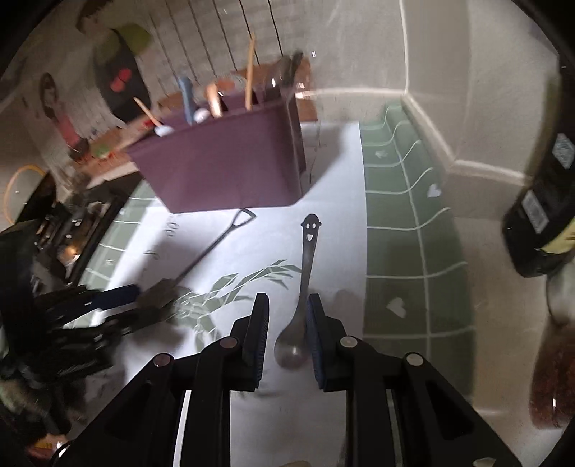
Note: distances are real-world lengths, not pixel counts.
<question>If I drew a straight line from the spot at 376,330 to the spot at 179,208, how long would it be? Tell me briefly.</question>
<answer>It's about 25.0 centimetres.</answer>
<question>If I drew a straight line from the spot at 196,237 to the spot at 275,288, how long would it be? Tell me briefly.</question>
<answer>It's about 11.2 centimetres.</answer>
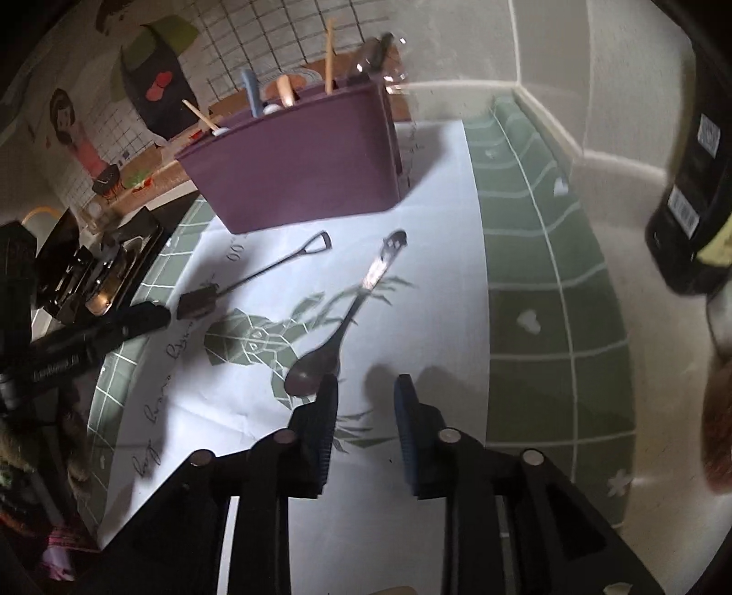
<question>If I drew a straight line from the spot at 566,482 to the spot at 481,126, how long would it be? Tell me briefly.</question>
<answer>It's about 35.6 centimetres.</answer>
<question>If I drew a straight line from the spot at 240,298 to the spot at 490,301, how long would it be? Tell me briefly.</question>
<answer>It's about 18.5 centimetres.</answer>
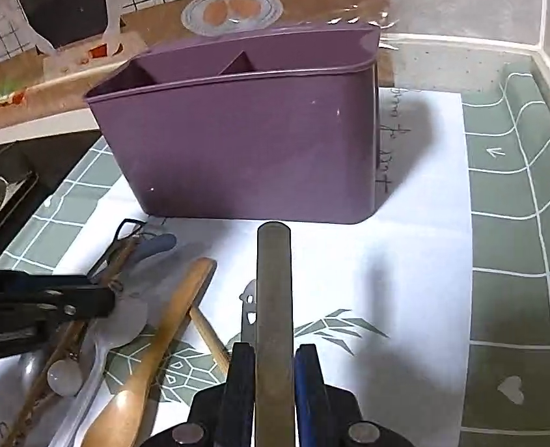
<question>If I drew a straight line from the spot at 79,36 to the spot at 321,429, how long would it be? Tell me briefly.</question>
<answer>It's about 55.0 centimetres.</answer>
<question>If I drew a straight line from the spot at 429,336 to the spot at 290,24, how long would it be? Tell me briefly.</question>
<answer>It's about 32.5 centimetres.</answer>
